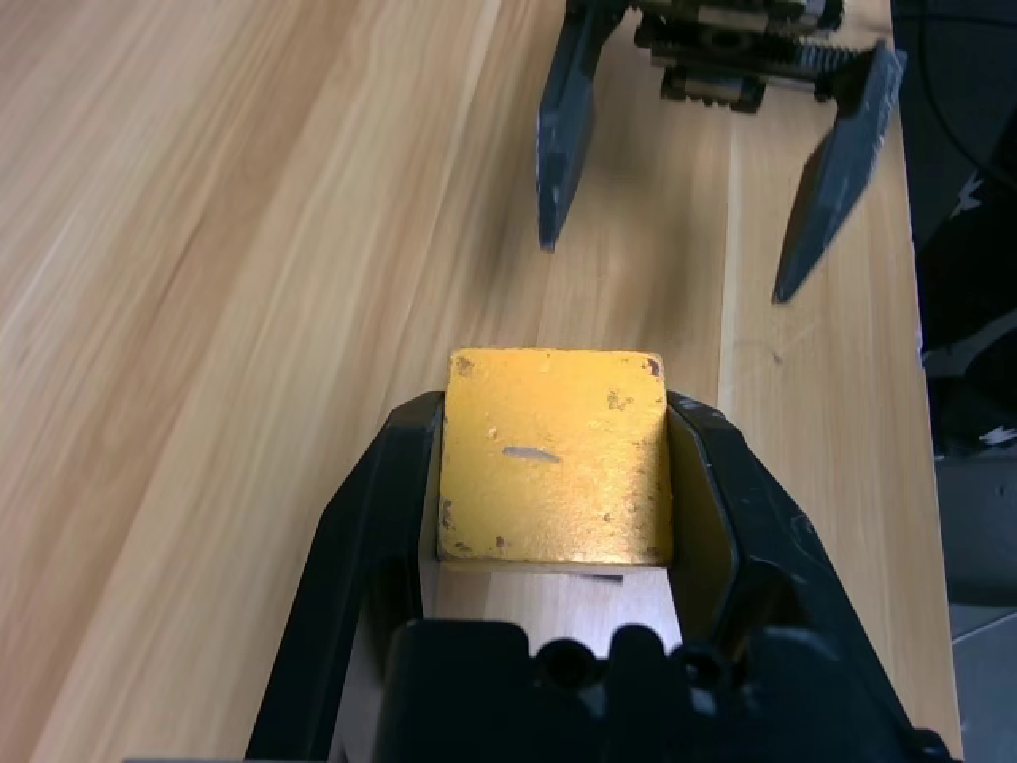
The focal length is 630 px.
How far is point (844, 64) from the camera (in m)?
0.197
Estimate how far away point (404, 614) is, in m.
0.081
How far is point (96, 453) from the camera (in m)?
0.246
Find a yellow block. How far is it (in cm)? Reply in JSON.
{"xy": [556, 480], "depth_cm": 10.1}
